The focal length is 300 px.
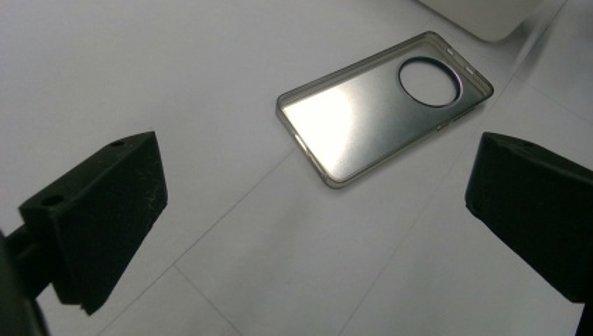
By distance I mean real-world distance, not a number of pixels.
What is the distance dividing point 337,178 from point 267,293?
3.32 inches

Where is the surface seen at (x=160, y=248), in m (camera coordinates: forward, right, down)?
(0.171, -0.076, 0.046)

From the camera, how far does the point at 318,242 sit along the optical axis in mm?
183

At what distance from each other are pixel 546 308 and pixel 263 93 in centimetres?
23.1

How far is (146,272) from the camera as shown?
16.5 cm

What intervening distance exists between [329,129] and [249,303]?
0.127 m

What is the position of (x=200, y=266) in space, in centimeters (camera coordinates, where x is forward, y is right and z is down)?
(16.9, -5.3, 5.6)

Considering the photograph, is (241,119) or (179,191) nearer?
(179,191)

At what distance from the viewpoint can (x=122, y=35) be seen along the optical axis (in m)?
0.237

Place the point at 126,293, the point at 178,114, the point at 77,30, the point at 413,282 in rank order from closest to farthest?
the point at 126,293 < the point at 413,282 < the point at 178,114 < the point at 77,30

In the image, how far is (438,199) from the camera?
0.205 m

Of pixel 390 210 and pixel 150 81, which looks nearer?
pixel 390 210

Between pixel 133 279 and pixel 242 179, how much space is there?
82 millimetres

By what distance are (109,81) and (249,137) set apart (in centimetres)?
10.9

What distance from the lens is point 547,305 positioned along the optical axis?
0.601 feet

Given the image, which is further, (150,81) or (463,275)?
(150,81)

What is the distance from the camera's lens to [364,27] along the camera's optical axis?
277mm

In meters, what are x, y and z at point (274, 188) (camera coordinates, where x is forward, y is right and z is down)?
(0.196, -0.013, 0.013)

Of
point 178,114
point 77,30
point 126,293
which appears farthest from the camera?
point 77,30

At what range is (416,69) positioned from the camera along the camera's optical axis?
0.259 meters

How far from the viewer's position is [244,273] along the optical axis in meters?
0.170

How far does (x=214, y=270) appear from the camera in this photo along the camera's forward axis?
0.555ft

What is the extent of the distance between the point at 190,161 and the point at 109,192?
0.135 meters
